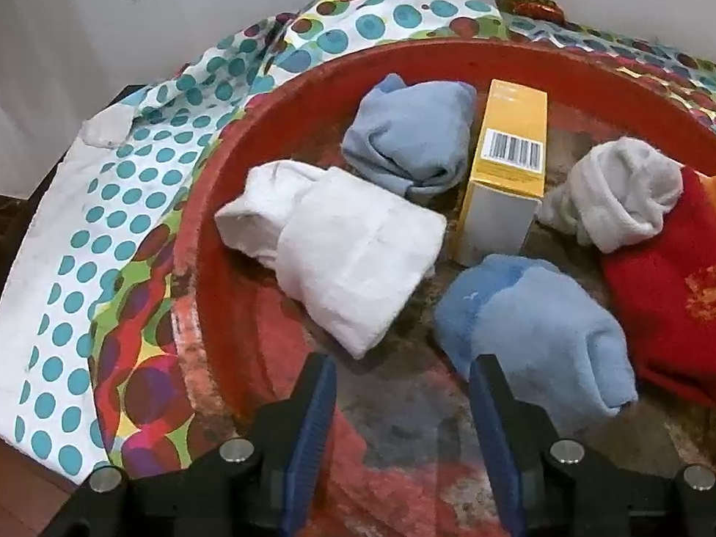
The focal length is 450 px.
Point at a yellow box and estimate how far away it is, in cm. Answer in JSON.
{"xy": [508, 172], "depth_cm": 17.1}
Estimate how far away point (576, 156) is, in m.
0.266
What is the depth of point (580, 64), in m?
0.278
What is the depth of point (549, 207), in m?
0.219
